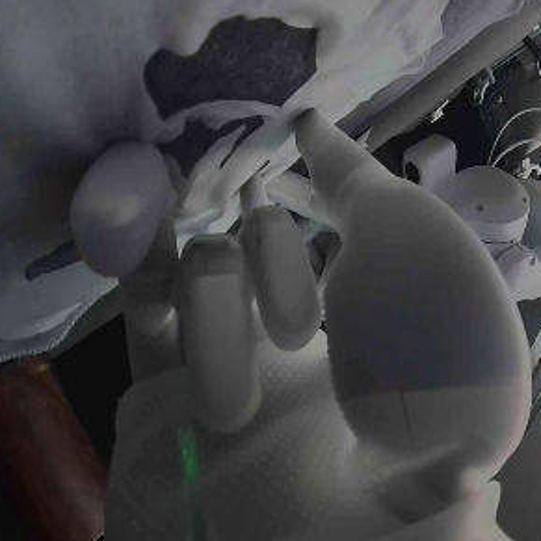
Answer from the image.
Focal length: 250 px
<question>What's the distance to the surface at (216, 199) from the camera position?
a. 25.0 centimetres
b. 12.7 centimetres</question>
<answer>b. 12.7 centimetres</answer>
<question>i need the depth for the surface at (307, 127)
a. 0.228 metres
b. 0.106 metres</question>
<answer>b. 0.106 metres</answer>
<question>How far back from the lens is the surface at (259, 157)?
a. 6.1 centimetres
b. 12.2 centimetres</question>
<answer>b. 12.2 centimetres</answer>
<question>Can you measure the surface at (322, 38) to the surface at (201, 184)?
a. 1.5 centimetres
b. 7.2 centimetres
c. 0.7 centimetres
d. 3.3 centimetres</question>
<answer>b. 7.2 centimetres</answer>
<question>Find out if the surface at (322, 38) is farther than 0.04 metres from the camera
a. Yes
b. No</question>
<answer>a. Yes</answer>
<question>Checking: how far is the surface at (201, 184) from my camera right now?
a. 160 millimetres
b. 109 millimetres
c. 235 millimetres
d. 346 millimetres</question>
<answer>b. 109 millimetres</answer>
